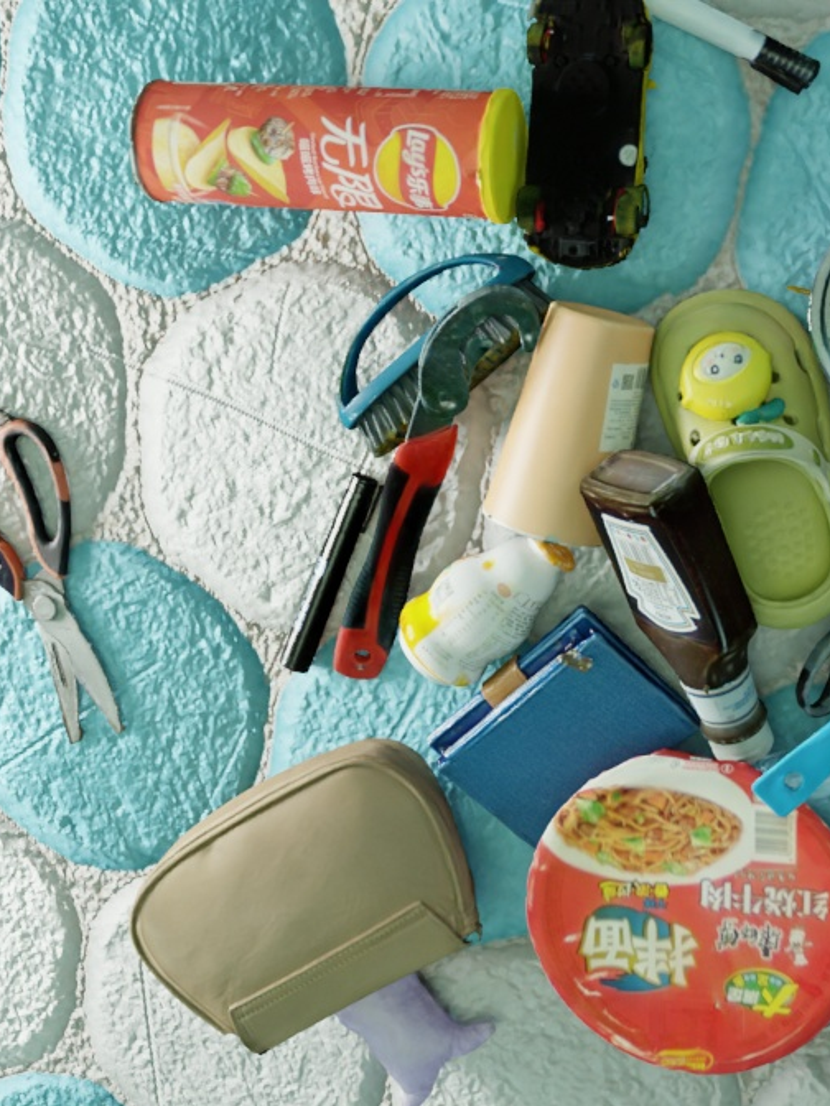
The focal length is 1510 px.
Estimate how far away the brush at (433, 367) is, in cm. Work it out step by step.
Edges: (344, 427), (525, 261)
Physical size across the view ~ 14.0 cm
Size in pixels = sqrt((525 - 344)**2 + (427 - 261)**2) = 246 px
Distance = focal length * physical size / size in pixels = 1510 * 14.0 / 246 = 85.9 cm
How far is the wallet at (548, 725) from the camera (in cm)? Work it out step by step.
Edges: (474, 801), (646, 663)
Physical size across the view ~ 13.0 cm
Size in pixels = sqrt((646 - 474)**2 + (801 - 663)**2) = 221 px
Distance = focal length * physical size / size in pixels = 1510 * 13.0 / 221 = 88.8 cm
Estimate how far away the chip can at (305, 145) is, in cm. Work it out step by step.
Edges: (132, 147), (526, 157)
Physical size across the view ~ 22.0 cm
Size in pixels = sqrt((526 - 132)**2 + (157 - 147)**2) = 394 px
Distance = focal length * physical size / size in pixels = 1510 * 22.0 / 394 = 84.3 cm
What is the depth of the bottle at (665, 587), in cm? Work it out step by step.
Edges: (627, 450), (757, 761)
Physical size across the view ~ 18.3 cm
Size in pixels = sqrt((757 - 627)**2 + (761 - 450)**2) = 337 px
Distance = focal length * physical size / size in pixels = 1510 * 18.3 / 337 = 82.0 cm
